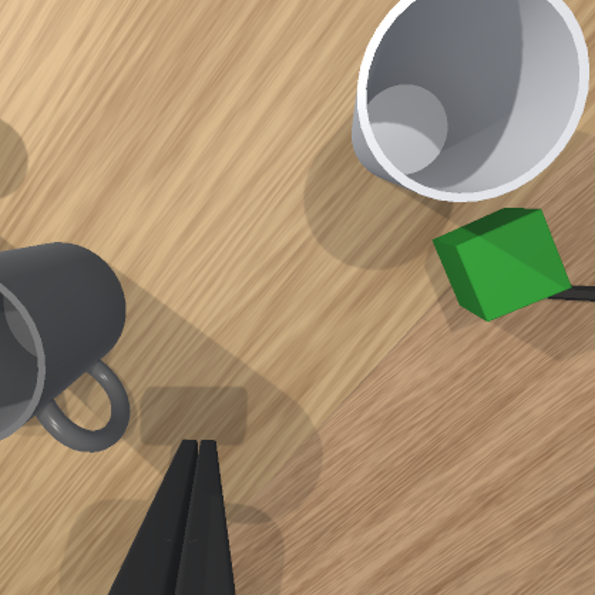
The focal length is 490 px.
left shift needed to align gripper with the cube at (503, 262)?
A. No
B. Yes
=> A
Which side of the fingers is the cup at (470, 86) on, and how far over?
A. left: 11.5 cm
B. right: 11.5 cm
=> B
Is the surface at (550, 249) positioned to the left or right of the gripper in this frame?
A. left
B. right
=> B
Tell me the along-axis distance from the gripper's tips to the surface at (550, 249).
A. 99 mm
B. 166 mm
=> A
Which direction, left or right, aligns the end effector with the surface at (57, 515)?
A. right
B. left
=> B
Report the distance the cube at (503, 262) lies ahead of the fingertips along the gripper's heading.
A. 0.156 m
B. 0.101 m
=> B
